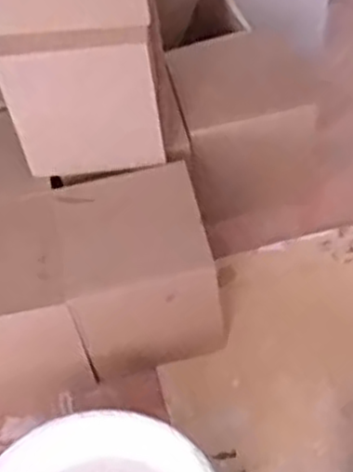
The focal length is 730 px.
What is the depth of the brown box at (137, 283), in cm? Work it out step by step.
Endpoints: (113, 176), (159, 365)
Physical size ≈ 15.4 cm
Size in the image = √((159 − 113)² + (365 − 176)²) = 195 px
Distance from the camera = focal length × physical size / size in the image = 730 × 15.4 / 195 = 57.7 cm
